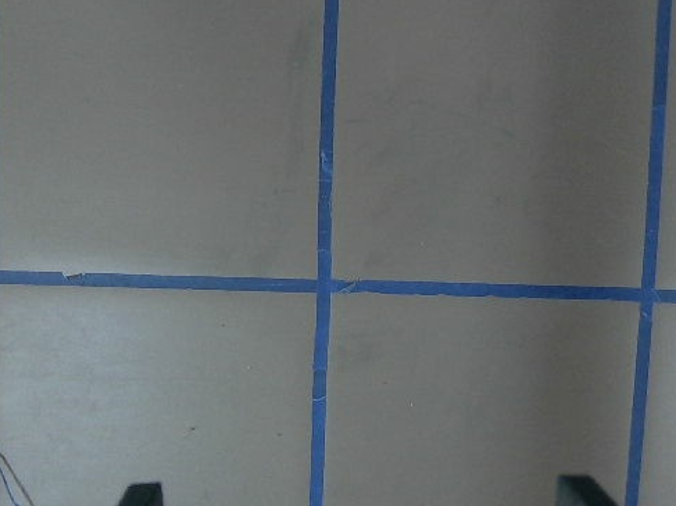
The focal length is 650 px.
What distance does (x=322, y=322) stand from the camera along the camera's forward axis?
477mm

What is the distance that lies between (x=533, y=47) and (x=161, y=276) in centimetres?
31.5

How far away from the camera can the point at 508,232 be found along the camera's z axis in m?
0.479

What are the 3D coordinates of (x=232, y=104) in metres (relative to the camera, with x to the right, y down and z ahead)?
(-0.076, -0.107, 0.463)

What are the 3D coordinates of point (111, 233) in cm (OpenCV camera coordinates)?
(-16.5, -1.4, 46.4)

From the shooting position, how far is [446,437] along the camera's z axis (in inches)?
19.18

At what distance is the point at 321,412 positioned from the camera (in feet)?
1.579

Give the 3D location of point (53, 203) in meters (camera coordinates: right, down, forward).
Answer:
(-0.207, -0.036, 0.461)

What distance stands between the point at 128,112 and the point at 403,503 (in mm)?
354

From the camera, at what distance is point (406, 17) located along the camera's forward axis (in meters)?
0.465

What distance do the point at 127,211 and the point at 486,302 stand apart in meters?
0.272

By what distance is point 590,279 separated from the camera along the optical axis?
484 millimetres

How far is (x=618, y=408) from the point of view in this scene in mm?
492

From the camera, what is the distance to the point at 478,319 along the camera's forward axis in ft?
1.582

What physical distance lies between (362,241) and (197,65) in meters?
0.174

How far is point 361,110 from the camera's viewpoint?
1.535 feet

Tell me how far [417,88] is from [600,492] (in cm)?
37.3

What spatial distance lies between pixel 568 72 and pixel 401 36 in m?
0.123
